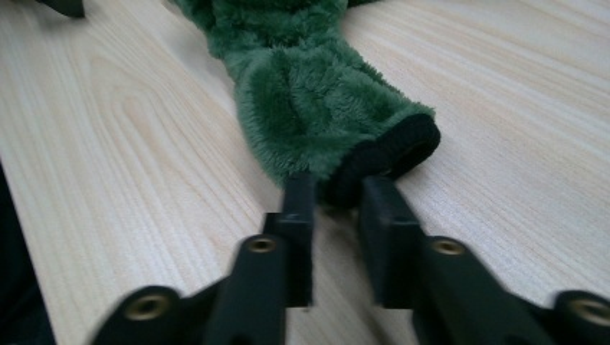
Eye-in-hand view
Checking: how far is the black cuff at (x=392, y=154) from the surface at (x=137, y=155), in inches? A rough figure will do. 5 inches.
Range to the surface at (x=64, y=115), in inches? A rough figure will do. 7 inches.
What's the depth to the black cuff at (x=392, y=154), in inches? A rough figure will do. 4 inches.
